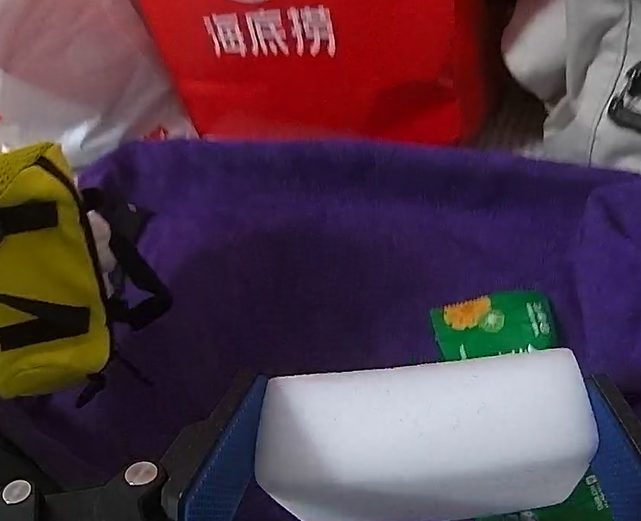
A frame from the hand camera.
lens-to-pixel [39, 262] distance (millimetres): 171
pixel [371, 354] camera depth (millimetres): 208
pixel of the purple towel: [378, 254]
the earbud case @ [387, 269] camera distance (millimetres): Earbud case not found
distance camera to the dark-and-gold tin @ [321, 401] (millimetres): Dark-and-gold tin not visible
